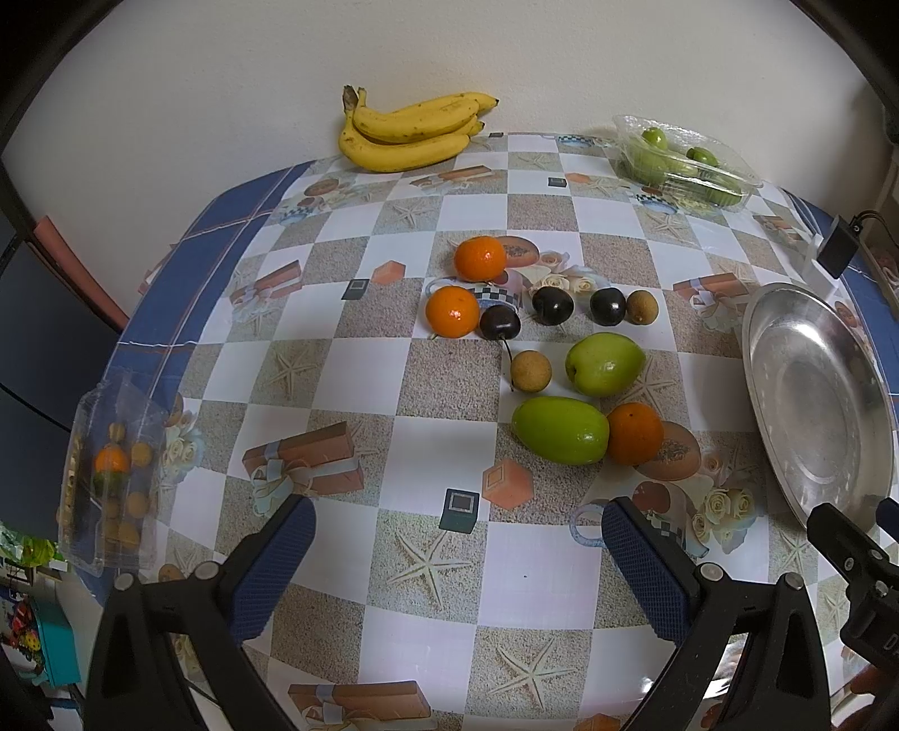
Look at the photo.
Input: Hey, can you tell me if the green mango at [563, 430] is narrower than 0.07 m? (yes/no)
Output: yes
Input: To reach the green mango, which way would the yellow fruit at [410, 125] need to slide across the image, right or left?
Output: right
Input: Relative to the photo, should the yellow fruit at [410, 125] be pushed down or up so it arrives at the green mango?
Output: down
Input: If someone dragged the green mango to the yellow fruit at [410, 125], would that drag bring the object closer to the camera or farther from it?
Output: farther
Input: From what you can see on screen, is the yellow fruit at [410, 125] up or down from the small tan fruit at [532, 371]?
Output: up
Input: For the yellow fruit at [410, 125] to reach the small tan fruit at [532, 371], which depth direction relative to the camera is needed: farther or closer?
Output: closer
